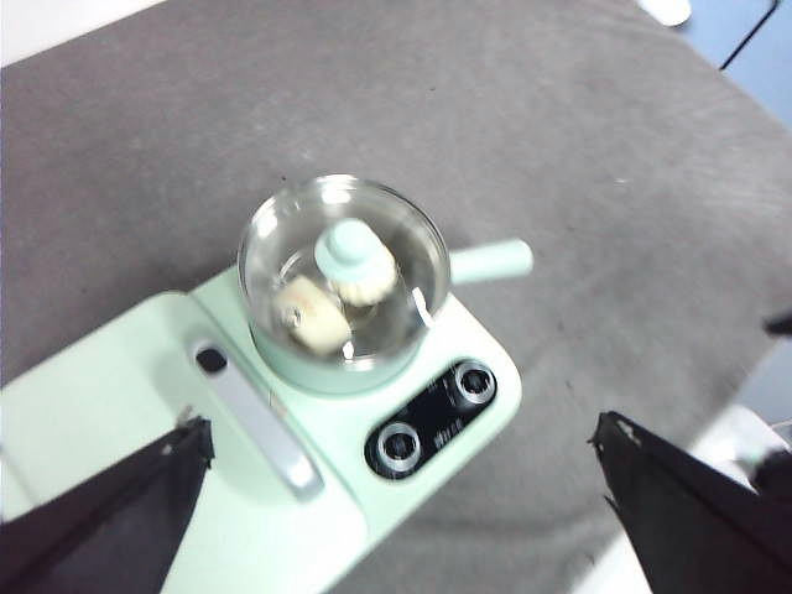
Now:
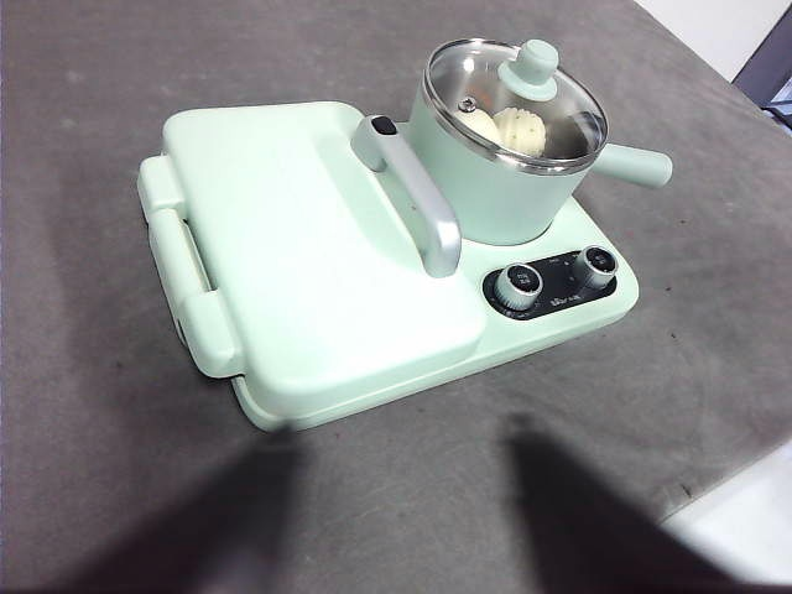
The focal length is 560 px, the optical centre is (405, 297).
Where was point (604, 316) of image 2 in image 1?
[492, 428]
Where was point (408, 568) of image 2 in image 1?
out of view
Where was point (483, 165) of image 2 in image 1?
[324, 369]
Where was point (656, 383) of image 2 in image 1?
[555, 449]
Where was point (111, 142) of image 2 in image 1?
out of view
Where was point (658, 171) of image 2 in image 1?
[517, 263]
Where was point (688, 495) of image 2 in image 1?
[592, 562]
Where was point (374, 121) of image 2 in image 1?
[199, 357]
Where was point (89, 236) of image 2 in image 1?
out of view
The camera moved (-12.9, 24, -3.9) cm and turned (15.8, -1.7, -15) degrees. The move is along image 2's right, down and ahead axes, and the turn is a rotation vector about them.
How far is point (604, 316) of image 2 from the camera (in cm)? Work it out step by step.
Same point in image 1: (492, 428)
Lens distortion: small
Corrected for the turn = (492, 428) rotated by (-15.8, 1.7, 15) degrees = (457, 630)
Parallax in y = 630 − 316 = 314 px
Pixels from centre = 630 − 297 = 333 px
Depth = (focal length × move down − pixels from centre × move ahead) ÷ parallax = (560 × 24 − 333 × (-3.9)) ÷ 314 = (13440 − (-1298.7)) ÷ 314 = 14738.7 ÷ 314 = 46.9 cm
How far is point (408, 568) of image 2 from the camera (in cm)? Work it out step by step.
Same point in image 1: out of view, so can't triangulate
Depth ≈ 35.8 cm
